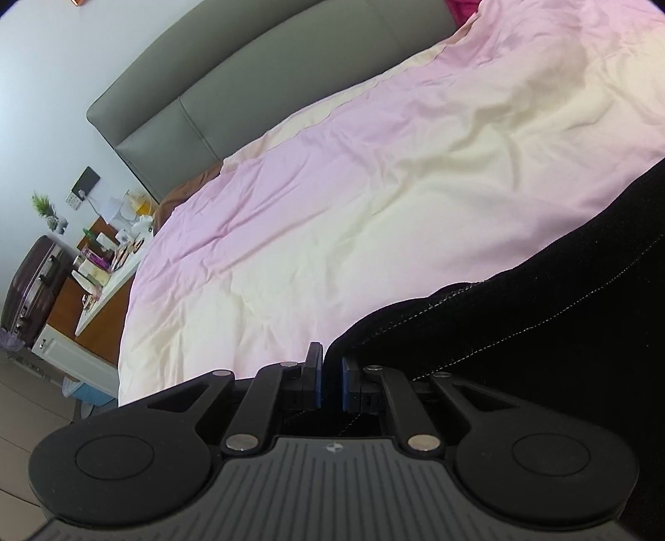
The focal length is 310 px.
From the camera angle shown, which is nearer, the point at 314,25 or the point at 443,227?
the point at 443,227

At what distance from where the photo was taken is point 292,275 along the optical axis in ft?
1.246

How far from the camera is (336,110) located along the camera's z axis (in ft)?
1.927

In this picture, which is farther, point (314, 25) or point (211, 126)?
point (211, 126)

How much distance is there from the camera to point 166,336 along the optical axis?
453 millimetres

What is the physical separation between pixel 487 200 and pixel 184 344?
455 mm

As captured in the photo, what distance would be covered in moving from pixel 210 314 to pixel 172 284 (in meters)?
0.167

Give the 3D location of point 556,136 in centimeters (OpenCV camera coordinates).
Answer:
(25.7, -16.5, 26.6)

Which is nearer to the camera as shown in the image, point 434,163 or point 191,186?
point 434,163

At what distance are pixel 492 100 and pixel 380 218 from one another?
0.711 feet

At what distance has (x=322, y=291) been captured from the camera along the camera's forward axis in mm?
339

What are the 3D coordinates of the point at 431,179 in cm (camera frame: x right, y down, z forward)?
(10.9, -11.4, 33.5)

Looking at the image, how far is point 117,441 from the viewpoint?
0.163 feet

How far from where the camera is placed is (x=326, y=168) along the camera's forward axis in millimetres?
468

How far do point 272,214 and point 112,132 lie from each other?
0.902 m

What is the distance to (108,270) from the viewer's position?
3.459 feet

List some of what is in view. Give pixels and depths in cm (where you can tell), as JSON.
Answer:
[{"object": "pink-and-cream quilted bed cover", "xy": [374, 200], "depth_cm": 37.3}, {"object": "pants", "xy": [540, 316]}, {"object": "grey padded headboard", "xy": [249, 92], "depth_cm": 74.6}]

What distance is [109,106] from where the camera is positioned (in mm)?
750
